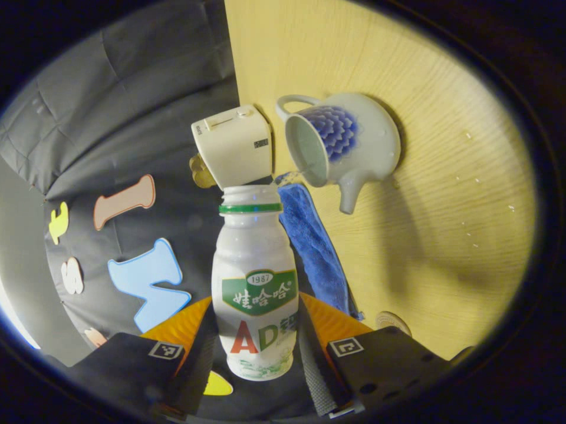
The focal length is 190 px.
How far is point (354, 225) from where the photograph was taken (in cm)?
27.7

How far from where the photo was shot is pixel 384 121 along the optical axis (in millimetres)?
104

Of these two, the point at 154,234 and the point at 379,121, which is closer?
the point at 379,121

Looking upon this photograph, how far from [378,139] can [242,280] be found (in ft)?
0.431

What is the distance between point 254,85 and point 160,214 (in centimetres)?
49.2

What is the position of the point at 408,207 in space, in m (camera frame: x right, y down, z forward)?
(0.127, -0.006, 0.160)

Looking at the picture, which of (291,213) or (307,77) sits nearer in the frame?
(307,77)

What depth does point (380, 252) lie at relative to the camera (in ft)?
0.765

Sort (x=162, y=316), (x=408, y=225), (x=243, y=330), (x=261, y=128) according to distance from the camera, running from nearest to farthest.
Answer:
(x=243, y=330) < (x=408, y=225) < (x=261, y=128) < (x=162, y=316)

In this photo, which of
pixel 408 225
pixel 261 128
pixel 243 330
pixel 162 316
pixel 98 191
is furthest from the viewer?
pixel 98 191

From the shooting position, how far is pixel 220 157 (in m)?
0.362

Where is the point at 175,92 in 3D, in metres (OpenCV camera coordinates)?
(-0.320, -0.446, 0.419)

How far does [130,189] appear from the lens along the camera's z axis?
0.511 metres

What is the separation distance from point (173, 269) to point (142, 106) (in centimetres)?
62.0

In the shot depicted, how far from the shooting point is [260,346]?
9.6cm

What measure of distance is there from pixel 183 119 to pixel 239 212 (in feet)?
2.236

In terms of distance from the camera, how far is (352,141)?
109 mm

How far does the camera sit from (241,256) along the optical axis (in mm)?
96

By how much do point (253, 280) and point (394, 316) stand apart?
28.4 centimetres

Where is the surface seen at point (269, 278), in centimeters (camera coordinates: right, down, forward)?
(-0.7, 4.1, 9.6)

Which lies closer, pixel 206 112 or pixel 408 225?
pixel 408 225

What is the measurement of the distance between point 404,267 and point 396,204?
0.295 ft

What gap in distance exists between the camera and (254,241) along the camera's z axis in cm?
10.0
